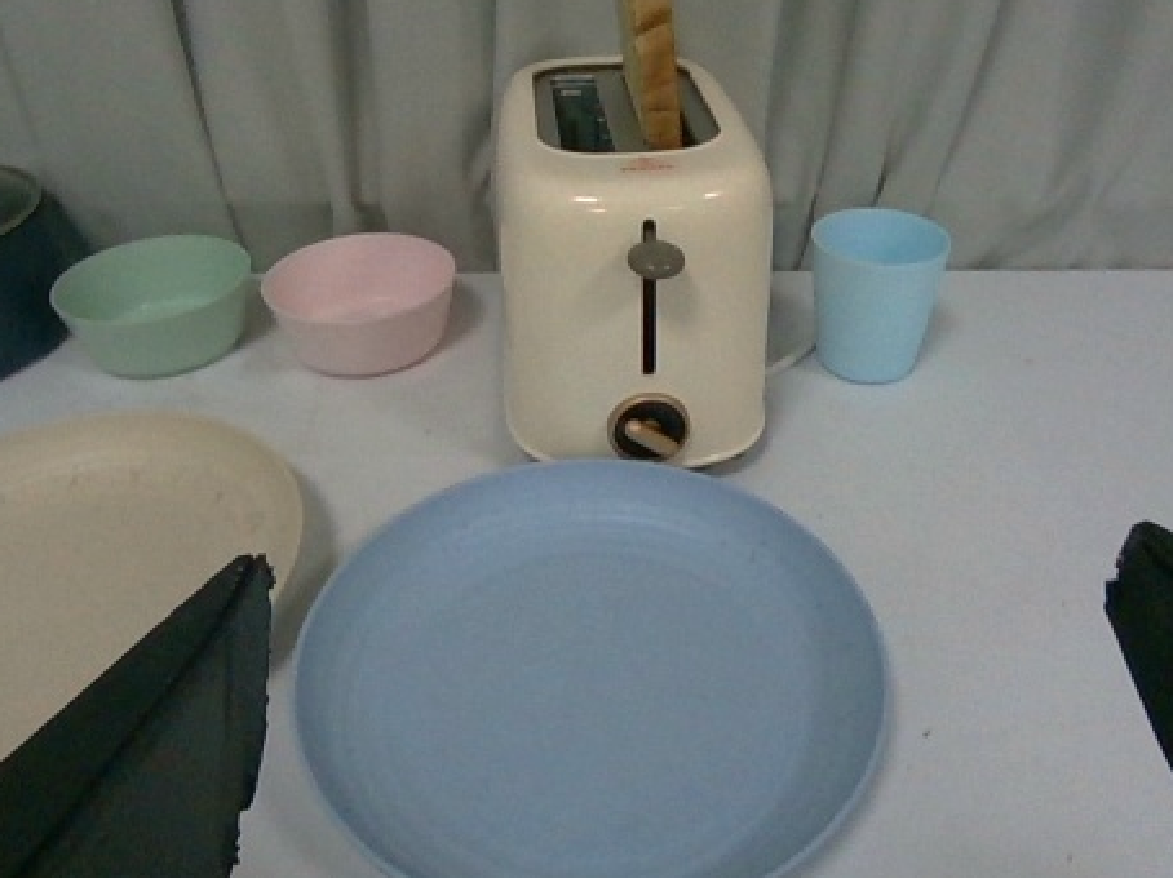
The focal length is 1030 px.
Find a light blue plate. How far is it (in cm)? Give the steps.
Pixel: (592, 685)
Edges: (293, 695), (884, 695)
Span in the image = 884 − 293 = 591 px
True span ≈ 21.8 cm
Distance from the camera = focal length × true span / span in the image = 1030 × 21.8 / 591 = 38.0 cm
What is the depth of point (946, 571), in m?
0.465
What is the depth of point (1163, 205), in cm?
67.7
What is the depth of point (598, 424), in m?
0.495
